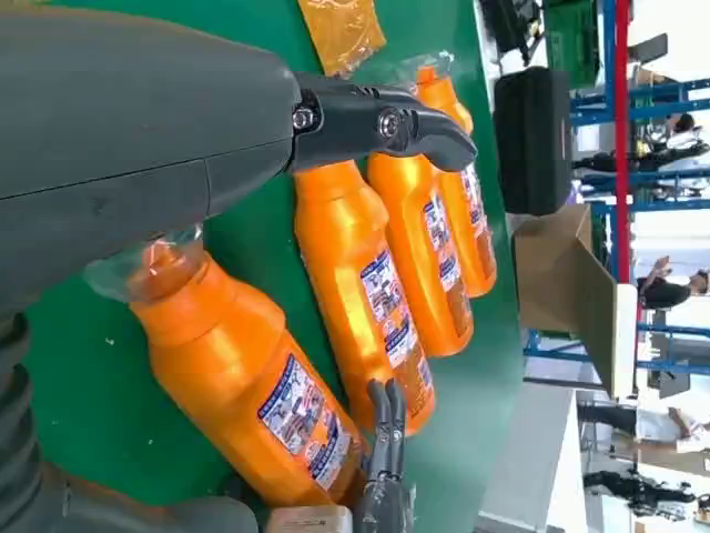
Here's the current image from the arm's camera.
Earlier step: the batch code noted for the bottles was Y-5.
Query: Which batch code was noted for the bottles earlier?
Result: The batch code noted was Y-5.
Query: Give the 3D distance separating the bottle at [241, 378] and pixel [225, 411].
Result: I get 2.2 cm.
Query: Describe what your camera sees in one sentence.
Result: Four orange bottles with printed labels are lined up on a green surface, with dark robotic fingers around them and a busy workspace in the background.
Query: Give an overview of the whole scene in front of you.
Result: The view is turned on its side and shows a green work surface with a row of orange bottles, some with clear plastic around their tops. Dark grey and black robotic fingers reach in from the left and the bottom. Beyond the surface are an open cardboard box, a black case, blue racks, a red post and a few people.
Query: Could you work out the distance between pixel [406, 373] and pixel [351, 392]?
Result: Estimated: 5.4 cm.
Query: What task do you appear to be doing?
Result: I seem to be handling the orange bottles on the green surface.
